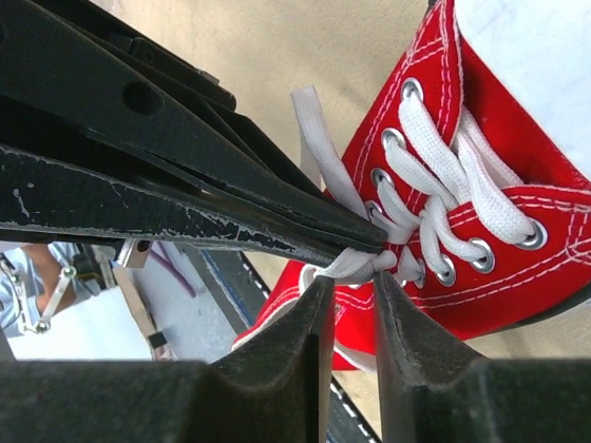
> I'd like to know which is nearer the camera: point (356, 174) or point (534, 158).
point (534, 158)
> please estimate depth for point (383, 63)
~7.2 inches
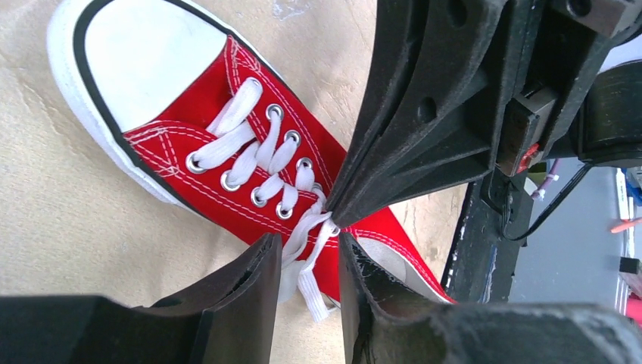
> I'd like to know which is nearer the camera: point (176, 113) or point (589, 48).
point (589, 48)
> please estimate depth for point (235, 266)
~3.9 inches
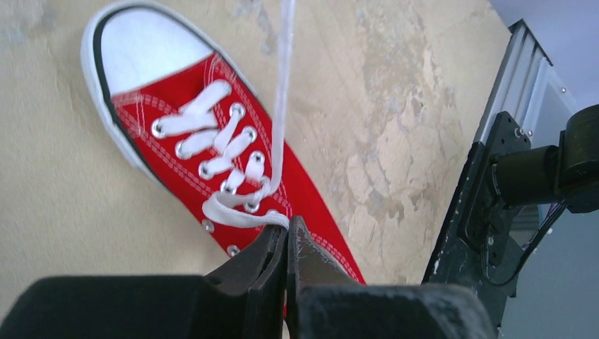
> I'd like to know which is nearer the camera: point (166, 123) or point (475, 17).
point (166, 123)
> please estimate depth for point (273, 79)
~9.9 inches
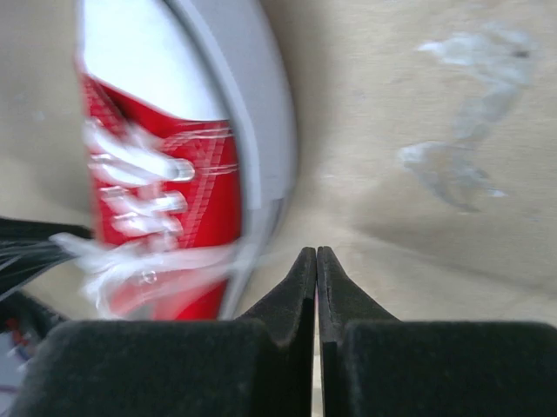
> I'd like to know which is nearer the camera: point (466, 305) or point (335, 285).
point (335, 285)
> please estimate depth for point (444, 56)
~4.4 inches
